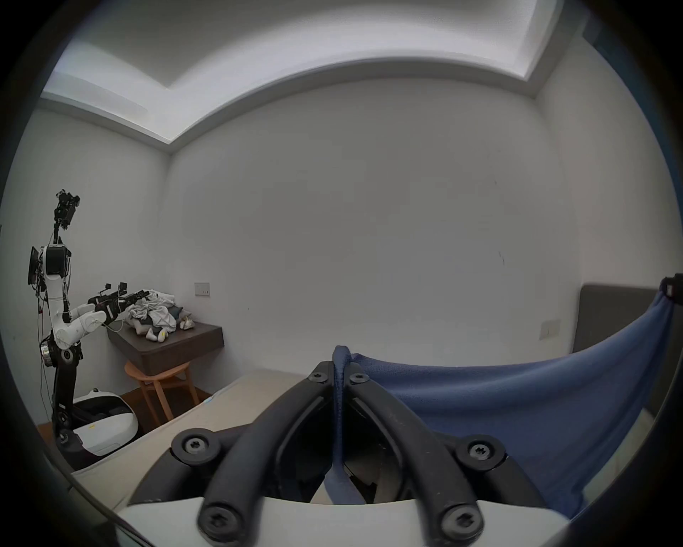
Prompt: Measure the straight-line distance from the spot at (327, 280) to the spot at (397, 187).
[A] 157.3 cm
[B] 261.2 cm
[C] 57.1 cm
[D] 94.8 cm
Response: C

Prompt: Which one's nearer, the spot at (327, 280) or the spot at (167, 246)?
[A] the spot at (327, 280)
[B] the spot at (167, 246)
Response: A

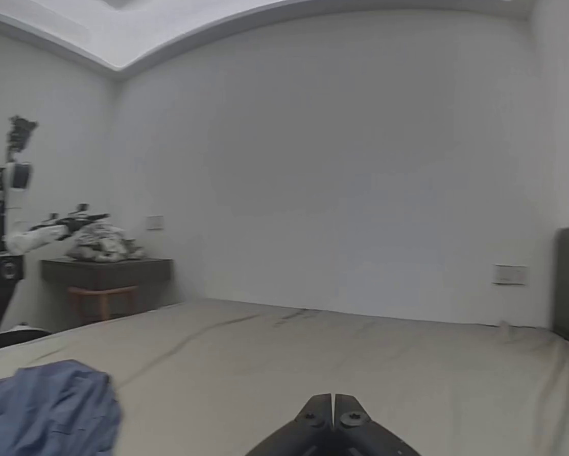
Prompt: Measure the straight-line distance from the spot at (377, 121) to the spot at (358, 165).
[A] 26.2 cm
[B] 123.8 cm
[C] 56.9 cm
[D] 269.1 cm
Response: A

